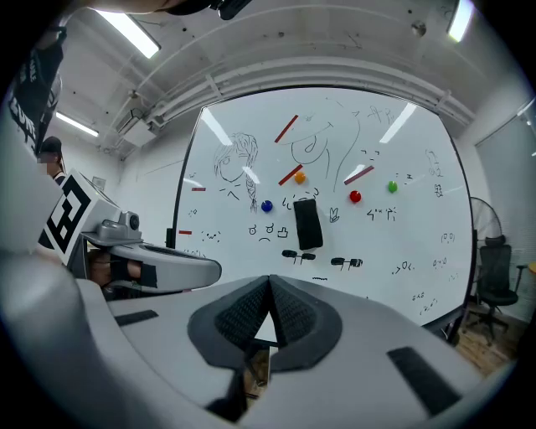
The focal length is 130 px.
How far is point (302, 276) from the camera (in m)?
0.284
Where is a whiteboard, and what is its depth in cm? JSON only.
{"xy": [220, 187], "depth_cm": 37.0}
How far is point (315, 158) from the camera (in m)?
0.319
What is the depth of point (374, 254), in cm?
25.2
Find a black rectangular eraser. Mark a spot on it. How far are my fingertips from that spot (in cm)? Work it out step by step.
Where the fingertips would meet: pixel (262, 272), depth ≈ 10.7 cm
Black rectangular eraser: pixel (307, 222), depth ≈ 27.2 cm
Forward = object depth − fingertip depth = 27.2 − 10.7 = 16.5 cm
Right of the fingertips ≈ 9.0 cm
Down from the fingertips ≈ -3.3 cm
Total distance = √(forward² + right² + down²) = √(16.5² + 9.0² + (-3.3)²) = 19.1 cm
